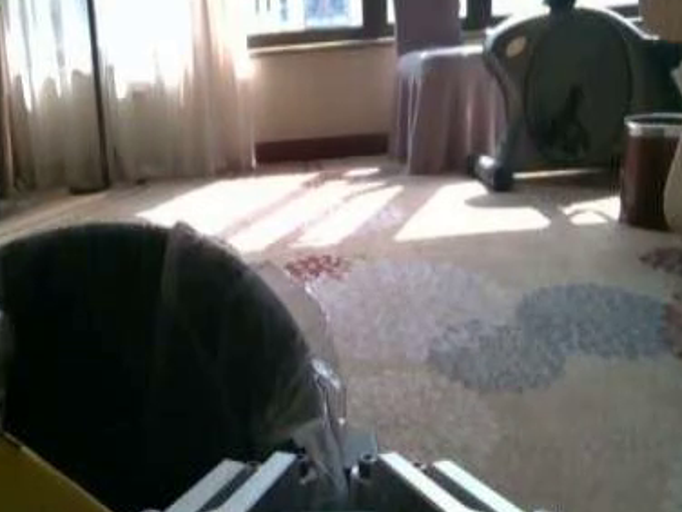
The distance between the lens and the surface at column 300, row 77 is 3.27 metres.
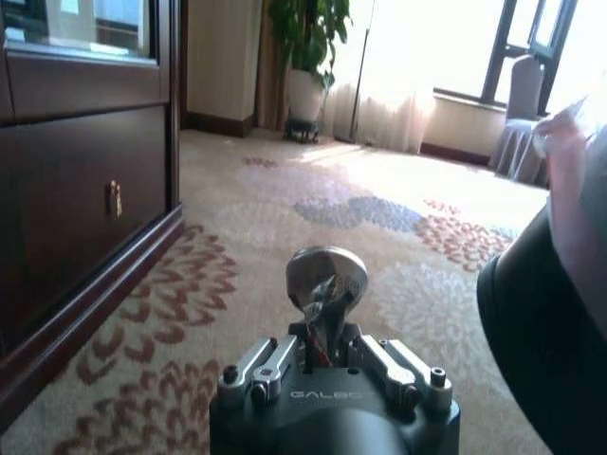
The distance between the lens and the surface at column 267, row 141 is 2.31 metres.
